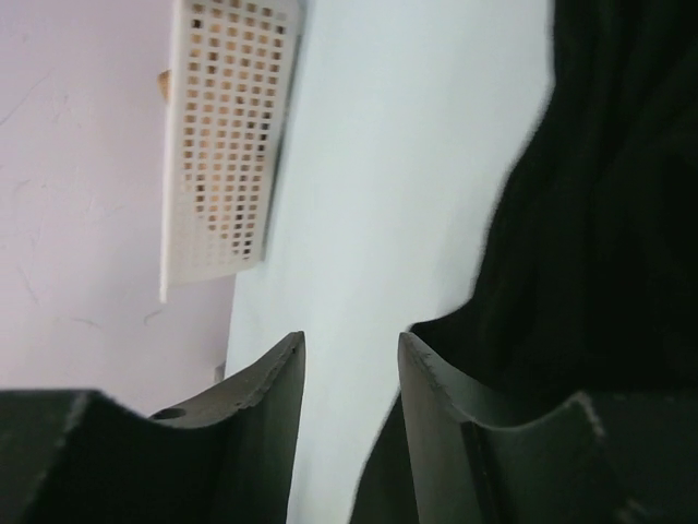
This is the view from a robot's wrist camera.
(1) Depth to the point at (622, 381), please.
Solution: 11.9 centimetres
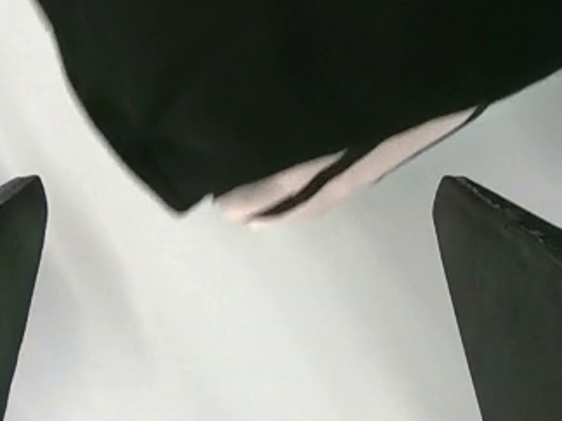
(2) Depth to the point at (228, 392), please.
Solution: 34.7 centimetres
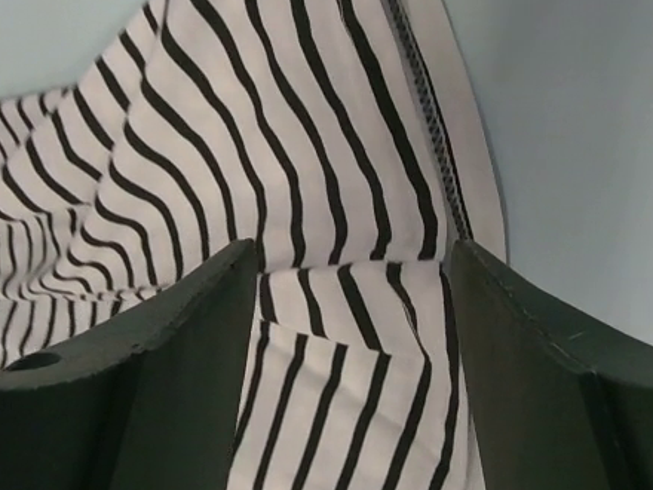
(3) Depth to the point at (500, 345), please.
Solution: 10.7 centimetres
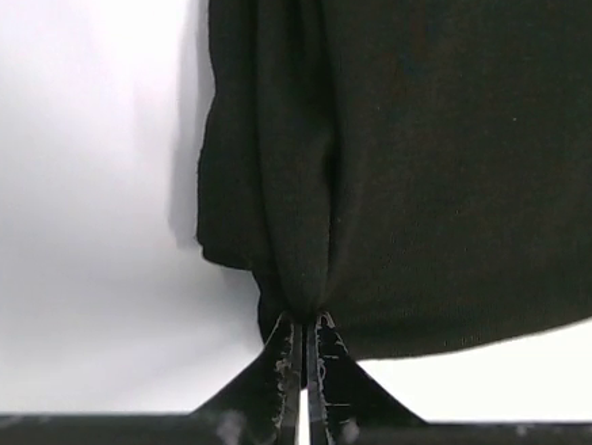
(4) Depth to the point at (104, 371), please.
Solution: 13.0 centimetres
